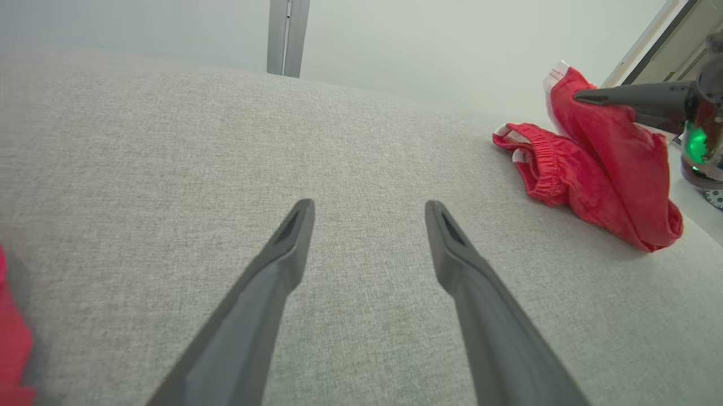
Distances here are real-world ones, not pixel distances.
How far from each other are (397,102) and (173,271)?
311mm

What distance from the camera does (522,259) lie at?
0.21 metres

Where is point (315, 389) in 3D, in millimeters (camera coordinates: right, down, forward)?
(-20, 86, 119)

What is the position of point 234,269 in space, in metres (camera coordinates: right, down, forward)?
(-0.066, 0.039, 0.143)

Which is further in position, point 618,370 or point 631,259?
point 631,259

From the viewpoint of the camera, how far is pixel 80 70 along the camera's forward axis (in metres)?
0.23

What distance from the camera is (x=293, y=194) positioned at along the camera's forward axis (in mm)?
189

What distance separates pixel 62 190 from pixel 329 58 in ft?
1.93

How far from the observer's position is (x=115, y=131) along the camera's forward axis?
0.19m

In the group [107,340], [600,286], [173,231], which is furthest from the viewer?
[600,286]

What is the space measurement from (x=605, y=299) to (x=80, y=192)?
0.36 metres

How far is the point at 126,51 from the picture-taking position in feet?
1.72

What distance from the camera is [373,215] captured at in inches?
7.67

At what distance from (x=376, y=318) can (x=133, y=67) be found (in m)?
0.32

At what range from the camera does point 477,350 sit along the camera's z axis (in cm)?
6.3

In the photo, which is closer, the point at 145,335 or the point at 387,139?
the point at 145,335

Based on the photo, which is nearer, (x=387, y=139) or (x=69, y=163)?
(x=69, y=163)

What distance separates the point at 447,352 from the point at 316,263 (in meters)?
0.09

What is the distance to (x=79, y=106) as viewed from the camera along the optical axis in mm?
196

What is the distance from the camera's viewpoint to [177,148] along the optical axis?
191 millimetres

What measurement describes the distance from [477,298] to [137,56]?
38.4cm

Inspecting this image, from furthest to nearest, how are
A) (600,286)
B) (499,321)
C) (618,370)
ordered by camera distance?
1. (600,286)
2. (618,370)
3. (499,321)

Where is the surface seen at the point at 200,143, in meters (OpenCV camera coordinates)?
(-0.117, -0.037, 0.200)
